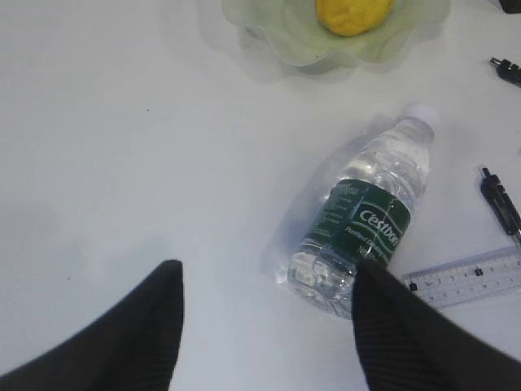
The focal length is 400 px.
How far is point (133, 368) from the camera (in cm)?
7.7
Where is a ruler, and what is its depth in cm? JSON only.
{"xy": [470, 278], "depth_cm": 30.8}
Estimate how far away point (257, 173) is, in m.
0.352
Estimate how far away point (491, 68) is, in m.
0.389
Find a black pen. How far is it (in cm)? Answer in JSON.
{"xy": [492, 191], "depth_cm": 33.1}
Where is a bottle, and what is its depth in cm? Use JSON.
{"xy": [362, 220], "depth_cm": 27.1}
